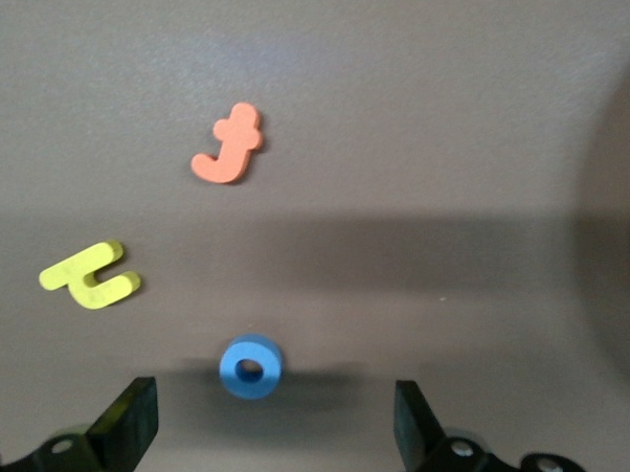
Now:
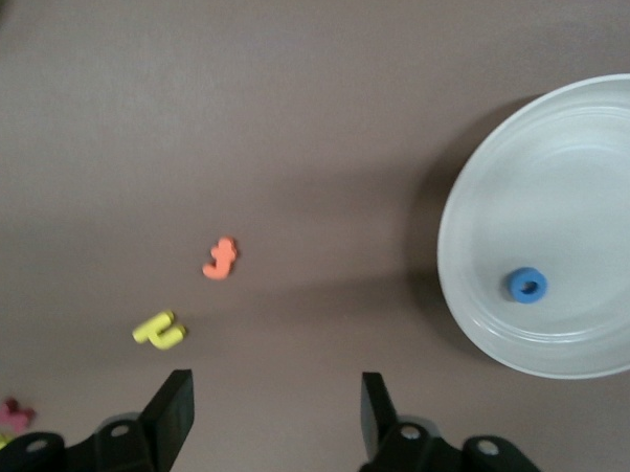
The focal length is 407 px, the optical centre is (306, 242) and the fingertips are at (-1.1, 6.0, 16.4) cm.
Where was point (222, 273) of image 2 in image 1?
[229, 173]
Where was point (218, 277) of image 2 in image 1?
[221, 179]
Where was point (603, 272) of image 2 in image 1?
out of view
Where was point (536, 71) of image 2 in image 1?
out of view
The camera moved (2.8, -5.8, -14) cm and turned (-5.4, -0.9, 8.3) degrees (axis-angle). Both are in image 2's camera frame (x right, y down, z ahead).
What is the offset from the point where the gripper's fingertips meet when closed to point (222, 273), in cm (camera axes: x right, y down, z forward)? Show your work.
Match in image 1: (229, 173)
Lens distortion: small
Without the rotation = (229, 173) rotated by (5.4, 0.9, -8.3) degrees = (222, 145)
Disparity in y = 145 − 273 = -128 px
Pixels from centre = 145 − 242 = -97 px
Depth = (focal length × move down − pixels from centre × move ahead) ÷ disparity = (407 × (-5.8) − (-97) × (-14)) ÷ (-128) = (-2360.6 − 1358) ÷ (-128) = -3718.6 ÷ (-128) = 29.1 cm
Right of the camera = (x − centre x) × depth ÷ focal length = (222 − 306) × 29.1 ÷ 407 = -6.0 cm
Down from the camera = (y − centre y) × depth ÷ focal length = (273 − 242) × 29.1 ÷ 407 = 2.2 cm
Offset = (right, down, depth) − fingertips = (-6.0, 2.2, 29.1) − (-1.1, 6.0, 16.4) = (-4.9, -3.8, 12.7) cm
Would closing now pinch that exact spot? no
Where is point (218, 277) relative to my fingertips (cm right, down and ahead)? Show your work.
Match in image 1: (221, 179)
Lens distortion: small
Without the rotation = (221, 179) rotated by (5.4, 0.9, -8.3) degrees = (215, 152)
Disparity in y = 152 − 277 = -125 px
Pixels from centre = 152 − 242 = -90 px
Depth = (focal length × move down − pixels from centre × move ahead) ÷ disparity = (407 × (-5.8) − (-90) × (-14)) ÷ (-125) = (-2360.6 − 1260) ÷ (-125) = -3620.6 ÷ (-125) = 29.0 cm
Right of the camera = (x − centre x) × depth ÷ focal length = (218 − 306) × 29.0 ÷ 407 = -6.3 cm
Down from the camera = (y − centre y) × depth ÷ focal length = (277 − 242) × 29.0 ÷ 407 = 2.5 cm
Offset = (right, down, depth) − fingertips = (-6.3, 2.5, 29.0) − (-1.1, 6.0, 16.4) = (-5.2, -3.5, 12.6) cm
Would closing now pinch that exact spot? no
